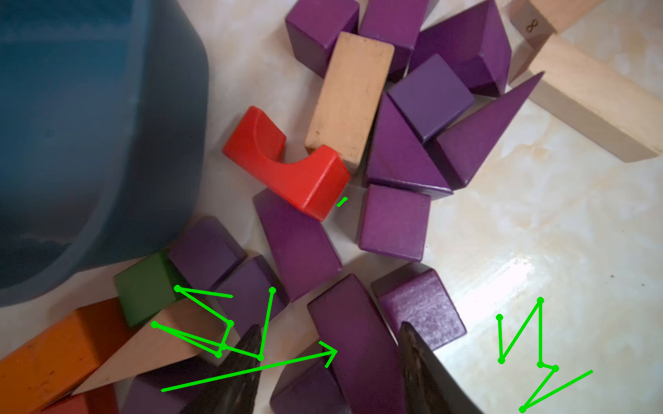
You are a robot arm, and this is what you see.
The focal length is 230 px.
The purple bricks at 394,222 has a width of 30 mm.
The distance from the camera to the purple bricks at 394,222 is 107 mm.
